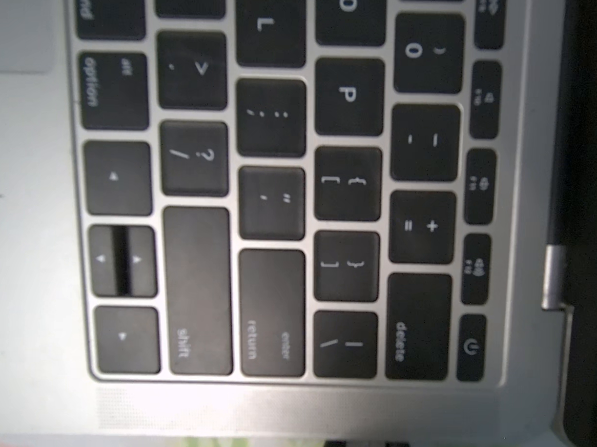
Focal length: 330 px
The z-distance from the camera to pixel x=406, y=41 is 77 millimeters.
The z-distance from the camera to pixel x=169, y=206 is 85 millimeters.
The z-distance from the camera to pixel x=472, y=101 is 75 millimeters.
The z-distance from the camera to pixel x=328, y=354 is 84 millimeters.
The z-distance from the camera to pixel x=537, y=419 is 77 millimeters.
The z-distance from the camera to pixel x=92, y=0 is 86 millimeters.
